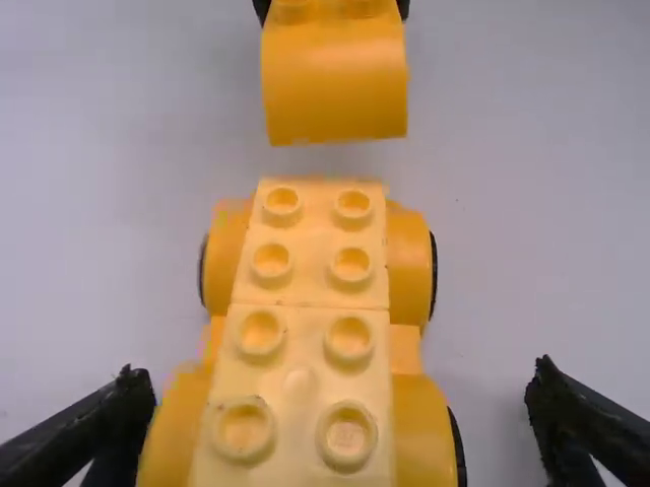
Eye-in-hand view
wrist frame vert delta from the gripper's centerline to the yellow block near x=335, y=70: Up: 6.9 cm
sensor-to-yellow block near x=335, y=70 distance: 9.2 cm
